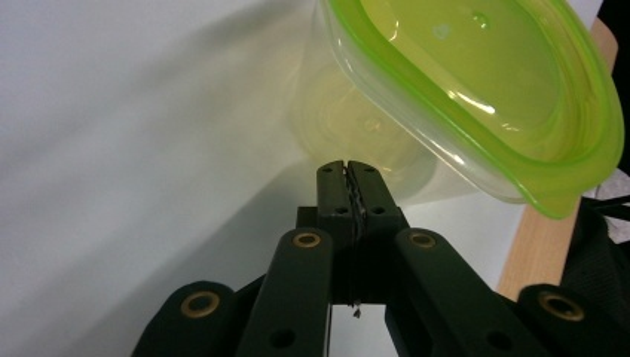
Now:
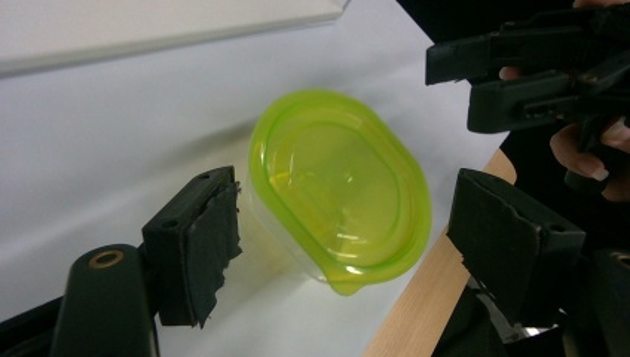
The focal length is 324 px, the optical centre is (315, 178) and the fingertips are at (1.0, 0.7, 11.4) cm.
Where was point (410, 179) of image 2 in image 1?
[558, 20]
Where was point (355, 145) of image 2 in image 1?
out of view
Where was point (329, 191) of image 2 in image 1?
[461, 42]
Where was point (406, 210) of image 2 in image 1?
[562, 70]
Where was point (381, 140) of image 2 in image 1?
out of view
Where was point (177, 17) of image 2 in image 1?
out of view
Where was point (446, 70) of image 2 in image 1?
out of view
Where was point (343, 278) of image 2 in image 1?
[548, 188]
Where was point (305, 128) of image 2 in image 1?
out of view
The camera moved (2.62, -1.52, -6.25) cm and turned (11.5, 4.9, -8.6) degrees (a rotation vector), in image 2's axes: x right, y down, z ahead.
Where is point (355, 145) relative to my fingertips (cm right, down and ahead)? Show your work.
In image 1: out of view, so can't triangulate
Estimated depth ≈ 18.0 cm
Right of the camera = (x − centre x) × depth / focal length = (355 − 315) × 18.0 / 324 = 2.2 cm
Down from the camera = (y − centre y) × depth / focal length = (145 − 178) × 18.0 / 324 = -1.8 cm
From the fingertips = (right, down, depth) − fingertips = (2.2, -1.8, 18.0) − (1.0, 0.7, 11.4) = (1.2, -2.5, 6.6) cm
Between the fingers? no
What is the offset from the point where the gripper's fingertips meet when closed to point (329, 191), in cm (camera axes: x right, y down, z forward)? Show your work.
In image 1: (461, 42)
Lens distortion: small
Corrected for the turn = (461, 42) rotated by (-11.5, -4.9, 8.6) degrees = (434, 135)
Parallax in x = 434 − 329 = 105 px
Pixels from centre = 434 − 315 = 119 px
Depth = (focal length × move right − pixels from centre × move ahead) / parallax = (324 × 2.62 − 119 × (-6.25)) / 105 = (848.88 − (-743.75)) / 105 = 1592.63 / 105 = 15.2 cm
Right of the camera = (x − centre x) × depth / focal length = (329 − 315) × 15.2 / 324 = 0.7 cm
Down from the camera = (y − centre y) × depth / focal length = (191 − 178) × 15.2 / 324 = 0.6 cm
From the fingertips = (right, down, depth) − fingertips = (0.7, 0.6, 15.2) − (1.0, 0.7, 11.4) = (-0.3, -0.1, 3.8) cm
Between the fingers? no
